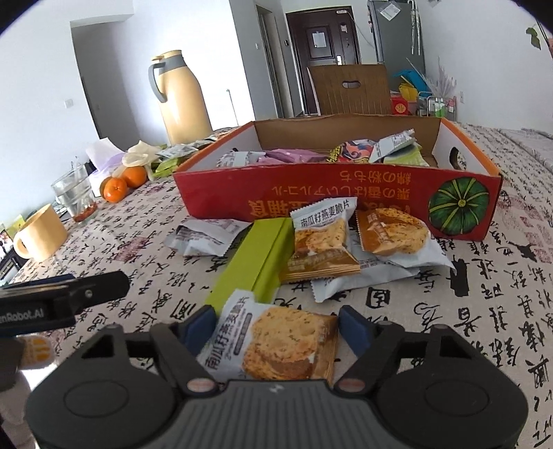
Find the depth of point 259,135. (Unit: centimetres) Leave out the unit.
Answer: 42.7
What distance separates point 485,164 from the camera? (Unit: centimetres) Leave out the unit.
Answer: 17.2
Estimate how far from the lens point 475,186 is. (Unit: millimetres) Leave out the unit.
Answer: 159
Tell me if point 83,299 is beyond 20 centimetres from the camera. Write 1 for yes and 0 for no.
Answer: 0
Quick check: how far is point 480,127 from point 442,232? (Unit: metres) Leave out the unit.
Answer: 0.624
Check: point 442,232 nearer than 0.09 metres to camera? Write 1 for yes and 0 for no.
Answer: 0
